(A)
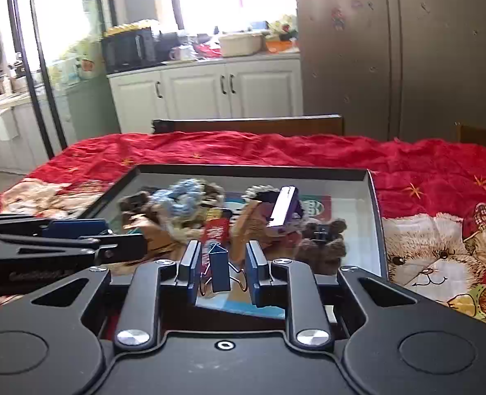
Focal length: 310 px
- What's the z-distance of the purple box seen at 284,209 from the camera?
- It's roughly 304 mm from the lens.
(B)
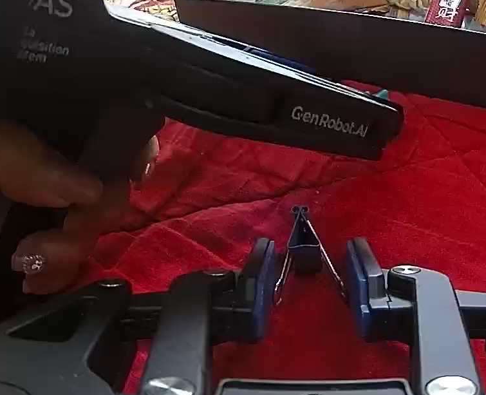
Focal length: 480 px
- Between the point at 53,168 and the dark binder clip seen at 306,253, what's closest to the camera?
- The point at 53,168 is in front.
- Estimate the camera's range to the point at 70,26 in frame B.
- Approximately 106 mm.
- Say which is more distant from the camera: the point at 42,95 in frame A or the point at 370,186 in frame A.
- Looks like the point at 42,95 in frame A.
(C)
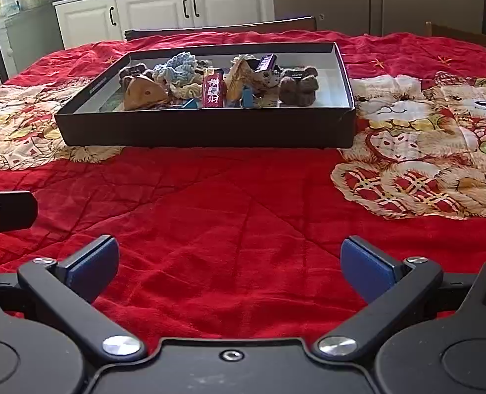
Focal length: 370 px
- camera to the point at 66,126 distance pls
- Roughly 379 mm from the viewpoint.
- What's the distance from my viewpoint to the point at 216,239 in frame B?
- Close to 192 mm.
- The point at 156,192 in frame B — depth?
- That's 218 mm.
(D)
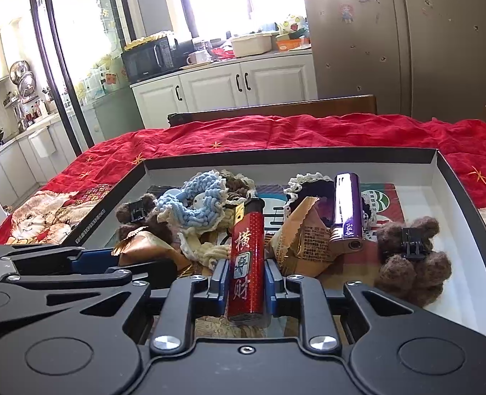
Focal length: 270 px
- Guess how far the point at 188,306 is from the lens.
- It's about 73 mm away.
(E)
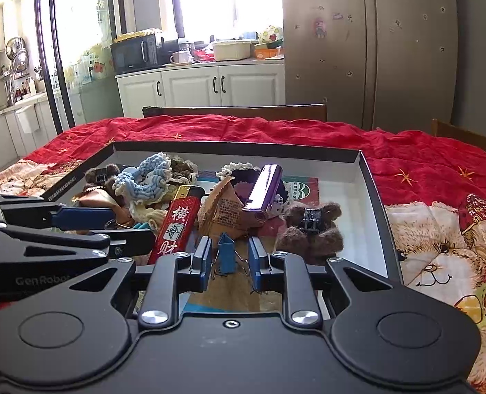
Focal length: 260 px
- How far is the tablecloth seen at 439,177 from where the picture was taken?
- Its depth is about 260 mm.
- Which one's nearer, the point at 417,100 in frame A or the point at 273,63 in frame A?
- That would be the point at 417,100 in frame A.
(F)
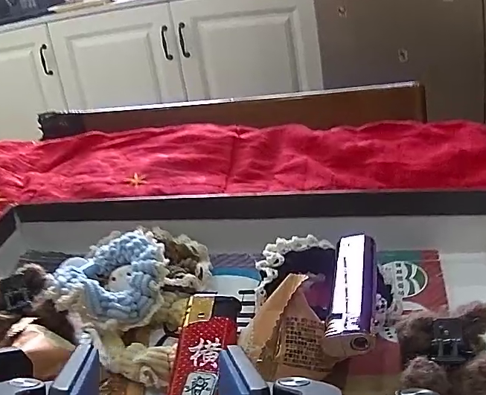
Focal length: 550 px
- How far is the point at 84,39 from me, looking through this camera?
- Roughly 1762 mm.
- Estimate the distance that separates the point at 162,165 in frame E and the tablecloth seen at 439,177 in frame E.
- 336 mm
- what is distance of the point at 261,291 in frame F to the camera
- Close to 263 mm.
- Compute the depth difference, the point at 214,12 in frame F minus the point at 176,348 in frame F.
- It's 1398 mm farther away.
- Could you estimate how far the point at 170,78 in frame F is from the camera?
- Its depth is about 1771 mm.
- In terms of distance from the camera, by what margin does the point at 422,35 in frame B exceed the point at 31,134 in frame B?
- Roughly 86 mm.
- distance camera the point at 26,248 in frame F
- That's 358 mm.
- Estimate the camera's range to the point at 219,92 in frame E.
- 1626 mm, roughly.
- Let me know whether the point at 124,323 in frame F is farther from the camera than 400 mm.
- no
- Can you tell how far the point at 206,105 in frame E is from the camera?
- 1704 mm, roughly.
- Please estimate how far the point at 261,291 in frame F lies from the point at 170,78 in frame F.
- 1586 mm or so.
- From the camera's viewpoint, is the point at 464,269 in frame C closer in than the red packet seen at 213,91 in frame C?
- yes
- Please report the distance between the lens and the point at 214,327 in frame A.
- The camera is 211 mm from the point at 214,327 in frame A.
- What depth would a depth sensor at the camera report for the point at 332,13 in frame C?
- It's 1327 mm away.
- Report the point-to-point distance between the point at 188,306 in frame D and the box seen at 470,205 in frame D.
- Straight line: 191 mm.
